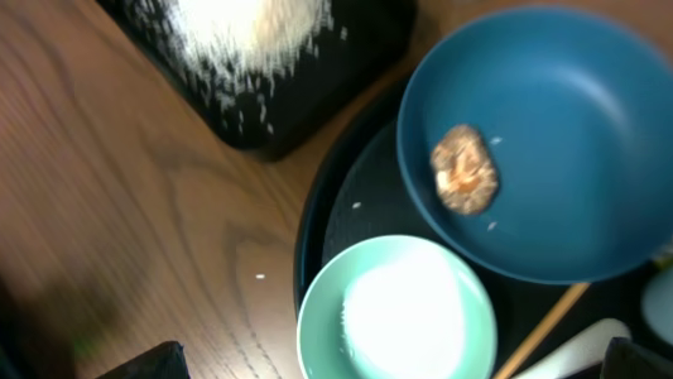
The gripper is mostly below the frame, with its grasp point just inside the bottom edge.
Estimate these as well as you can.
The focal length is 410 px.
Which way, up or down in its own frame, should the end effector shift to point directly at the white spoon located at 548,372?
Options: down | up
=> down
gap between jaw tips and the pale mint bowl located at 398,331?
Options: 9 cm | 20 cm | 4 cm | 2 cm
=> 20 cm
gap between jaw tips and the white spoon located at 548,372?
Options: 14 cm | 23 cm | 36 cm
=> 23 cm
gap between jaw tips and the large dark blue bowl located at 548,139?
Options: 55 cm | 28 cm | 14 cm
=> 28 cm
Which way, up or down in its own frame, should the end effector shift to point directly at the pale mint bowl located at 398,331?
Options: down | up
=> down
